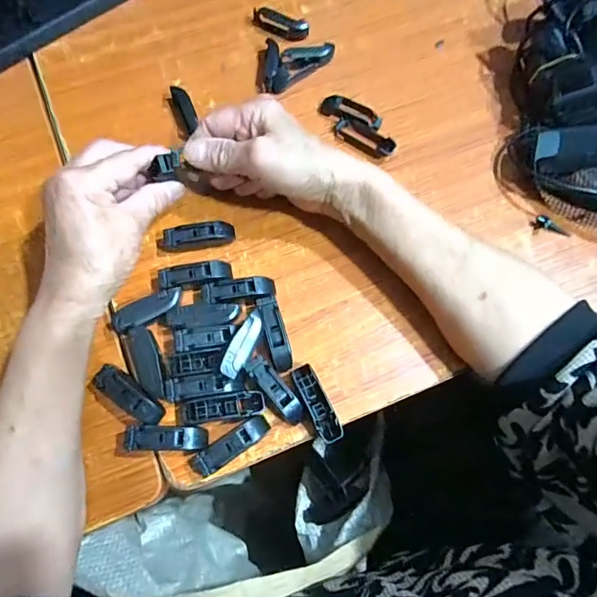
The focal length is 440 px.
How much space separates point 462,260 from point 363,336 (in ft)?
0.295

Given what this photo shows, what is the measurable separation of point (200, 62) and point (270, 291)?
0.247m

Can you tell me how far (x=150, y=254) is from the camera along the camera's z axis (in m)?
0.355

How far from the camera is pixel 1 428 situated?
25.6cm

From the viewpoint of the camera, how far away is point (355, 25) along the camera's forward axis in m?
0.442

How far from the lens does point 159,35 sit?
1.425 feet

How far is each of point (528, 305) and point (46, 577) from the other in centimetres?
34.0

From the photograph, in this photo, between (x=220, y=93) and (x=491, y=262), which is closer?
(x=491, y=262)

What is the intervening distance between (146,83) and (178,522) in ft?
1.418

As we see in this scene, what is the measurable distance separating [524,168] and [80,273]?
0.364m

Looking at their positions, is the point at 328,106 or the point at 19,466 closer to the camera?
the point at 19,466

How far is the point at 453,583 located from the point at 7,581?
0.847 feet

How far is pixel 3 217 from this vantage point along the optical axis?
14.24 inches

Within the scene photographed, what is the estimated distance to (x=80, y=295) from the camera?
284 millimetres

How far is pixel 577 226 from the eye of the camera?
38.8 cm

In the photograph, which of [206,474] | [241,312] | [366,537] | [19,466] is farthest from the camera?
[366,537]

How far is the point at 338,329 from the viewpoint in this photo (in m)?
0.345

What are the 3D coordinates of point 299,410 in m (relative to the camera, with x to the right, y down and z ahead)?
(0.000, 0.079, 0.314)

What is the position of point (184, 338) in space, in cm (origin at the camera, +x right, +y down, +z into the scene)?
(-8.3, 2.9, 31.7)

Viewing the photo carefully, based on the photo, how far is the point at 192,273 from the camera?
1.105 feet

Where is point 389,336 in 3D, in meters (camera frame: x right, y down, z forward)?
(0.070, 0.029, 0.346)

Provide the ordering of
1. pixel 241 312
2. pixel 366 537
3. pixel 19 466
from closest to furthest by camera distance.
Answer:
pixel 19 466 → pixel 241 312 → pixel 366 537

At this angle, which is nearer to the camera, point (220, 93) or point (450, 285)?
point (450, 285)
